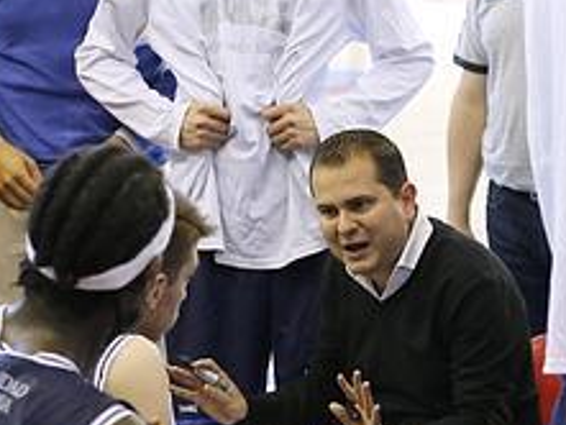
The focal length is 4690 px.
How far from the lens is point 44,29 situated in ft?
35.3

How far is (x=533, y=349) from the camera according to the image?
8.68 meters

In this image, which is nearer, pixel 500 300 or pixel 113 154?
pixel 113 154

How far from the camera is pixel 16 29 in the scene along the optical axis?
1078cm

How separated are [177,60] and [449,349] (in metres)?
1.66

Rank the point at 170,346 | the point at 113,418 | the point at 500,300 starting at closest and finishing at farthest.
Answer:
the point at 113,418 → the point at 500,300 → the point at 170,346

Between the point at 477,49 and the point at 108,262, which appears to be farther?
the point at 477,49

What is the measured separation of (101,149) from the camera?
628 centimetres

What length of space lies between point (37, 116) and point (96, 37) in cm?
58

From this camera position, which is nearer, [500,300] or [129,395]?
[129,395]

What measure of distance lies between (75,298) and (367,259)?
98.8 inches

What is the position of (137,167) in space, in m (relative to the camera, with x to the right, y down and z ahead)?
(-0.19, -0.06, 6.22)

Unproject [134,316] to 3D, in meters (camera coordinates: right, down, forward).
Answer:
(-0.20, 0.14, 6.21)

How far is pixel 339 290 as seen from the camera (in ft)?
29.3

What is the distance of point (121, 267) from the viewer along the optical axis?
611 centimetres

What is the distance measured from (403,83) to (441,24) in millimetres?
26102

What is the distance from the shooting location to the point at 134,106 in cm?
1011

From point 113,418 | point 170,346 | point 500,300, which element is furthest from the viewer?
point 170,346

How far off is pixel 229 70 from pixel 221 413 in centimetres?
196

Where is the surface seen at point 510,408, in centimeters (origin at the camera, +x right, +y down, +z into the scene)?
(41, 35, 836)

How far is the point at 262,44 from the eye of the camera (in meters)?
9.93

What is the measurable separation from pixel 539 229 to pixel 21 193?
1.18 metres

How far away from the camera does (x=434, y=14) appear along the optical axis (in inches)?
1446
